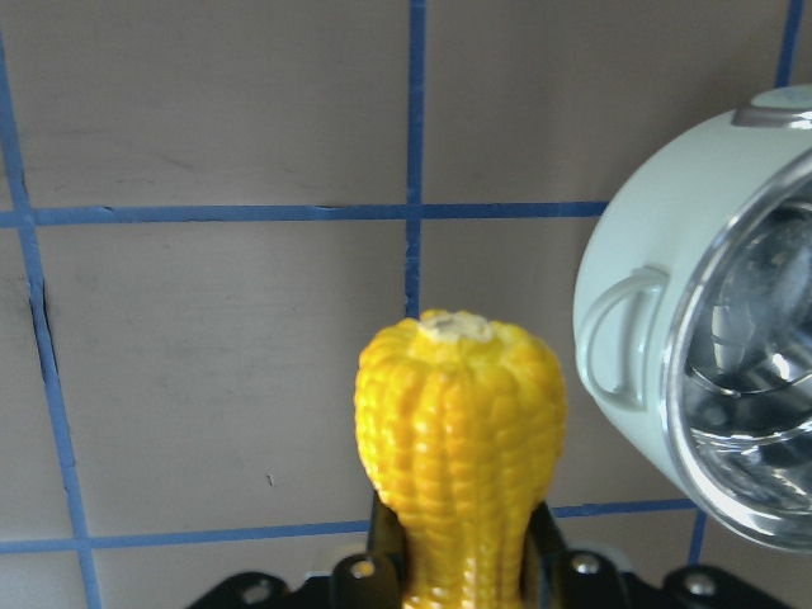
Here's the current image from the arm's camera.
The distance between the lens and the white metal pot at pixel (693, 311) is 28 cm.
